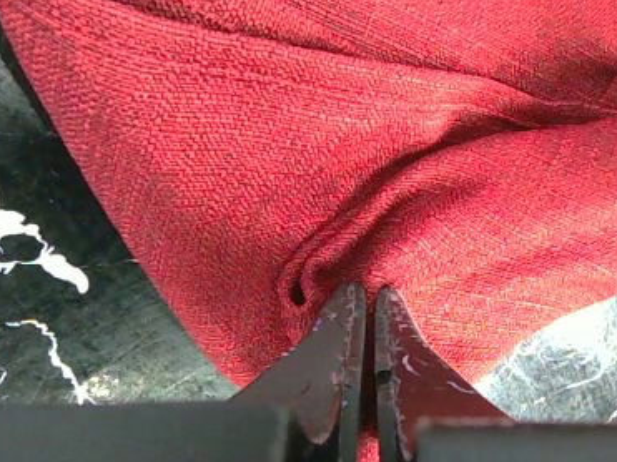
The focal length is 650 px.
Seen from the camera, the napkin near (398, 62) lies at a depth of 5.7 in.
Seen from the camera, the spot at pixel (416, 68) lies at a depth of 5.5 in.
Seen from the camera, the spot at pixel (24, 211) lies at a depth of 4.9 in.
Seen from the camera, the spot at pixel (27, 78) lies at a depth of 4.7 in.
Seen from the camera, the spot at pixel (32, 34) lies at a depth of 4.3 in.
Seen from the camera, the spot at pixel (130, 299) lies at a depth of 5.5 in.
